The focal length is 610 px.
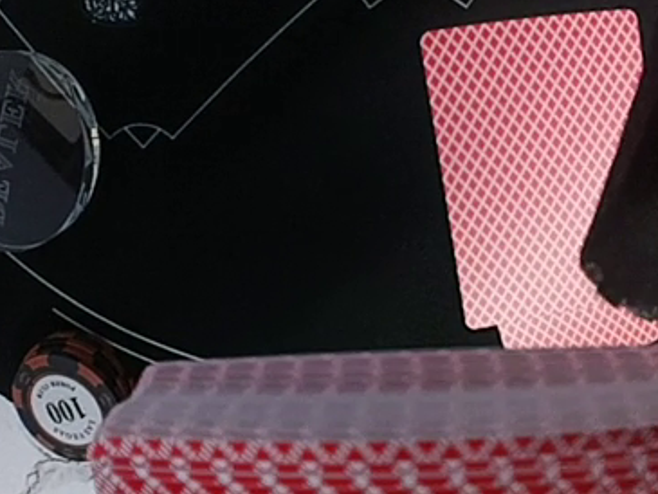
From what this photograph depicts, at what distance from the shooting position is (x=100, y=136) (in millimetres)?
171

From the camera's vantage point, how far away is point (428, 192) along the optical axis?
0.17 metres

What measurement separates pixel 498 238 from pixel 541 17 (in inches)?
2.55

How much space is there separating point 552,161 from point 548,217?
1.6 cm

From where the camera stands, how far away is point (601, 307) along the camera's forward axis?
174 millimetres

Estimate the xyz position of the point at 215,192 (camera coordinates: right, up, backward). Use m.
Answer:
(-0.033, 0.016, -0.173)

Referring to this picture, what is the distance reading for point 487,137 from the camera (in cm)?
16.3

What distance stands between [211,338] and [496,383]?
14.5 cm

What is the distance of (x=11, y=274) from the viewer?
185 mm

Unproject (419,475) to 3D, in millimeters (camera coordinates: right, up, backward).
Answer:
(7, -18, -45)

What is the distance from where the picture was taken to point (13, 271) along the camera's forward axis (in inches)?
7.28

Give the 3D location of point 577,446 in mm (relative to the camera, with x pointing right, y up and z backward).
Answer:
(19, -16, -43)

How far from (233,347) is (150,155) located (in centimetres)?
6.3

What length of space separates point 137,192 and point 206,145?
0.03 metres

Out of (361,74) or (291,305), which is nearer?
(361,74)

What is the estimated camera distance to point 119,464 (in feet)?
0.16

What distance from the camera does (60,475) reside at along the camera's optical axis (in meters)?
0.21

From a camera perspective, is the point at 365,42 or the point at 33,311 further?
the point at 33,311

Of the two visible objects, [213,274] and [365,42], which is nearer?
[365,42]

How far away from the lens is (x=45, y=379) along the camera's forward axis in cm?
17.5
